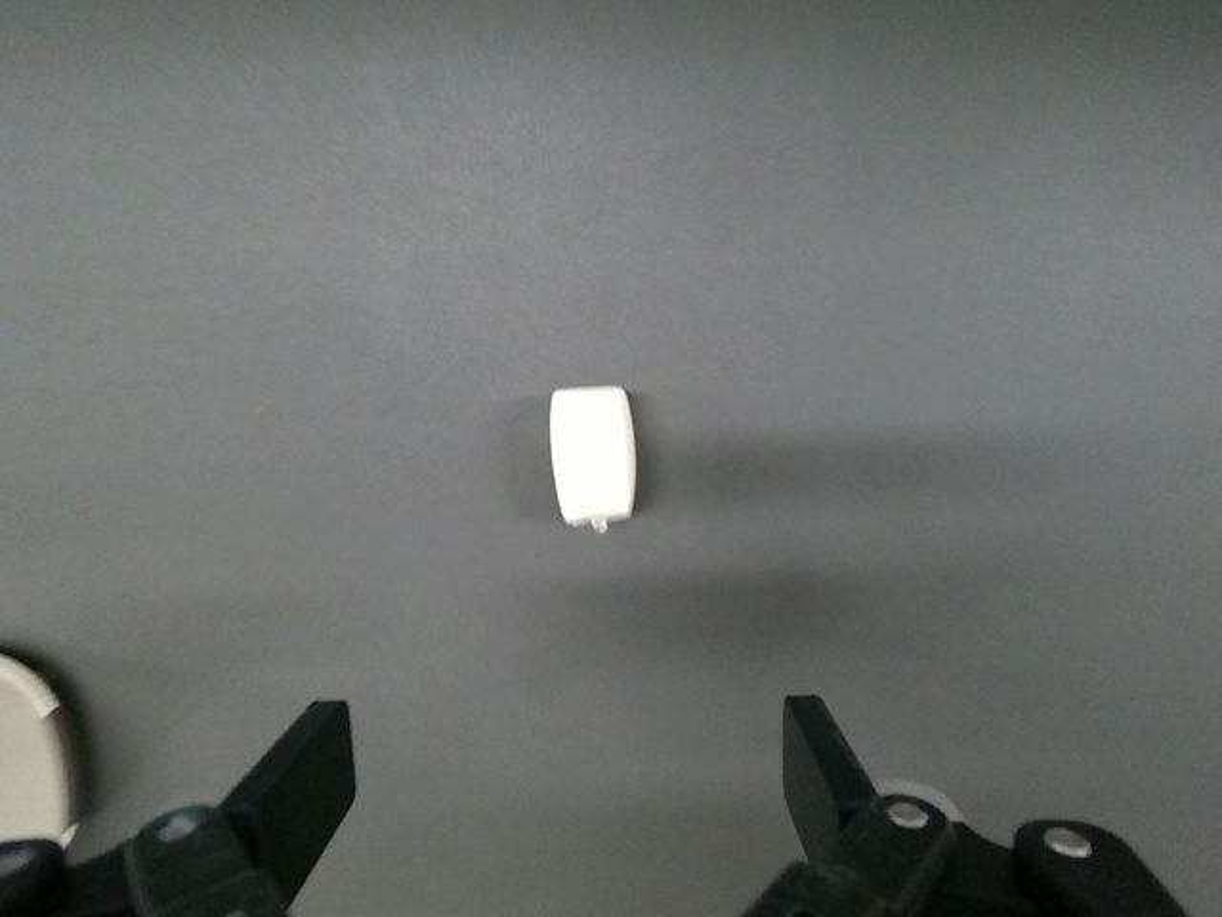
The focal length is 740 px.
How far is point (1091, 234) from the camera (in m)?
0.350
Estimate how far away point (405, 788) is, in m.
0.413
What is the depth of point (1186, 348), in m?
0.361
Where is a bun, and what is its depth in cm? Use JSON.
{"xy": [594, 457], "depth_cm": 33.9}
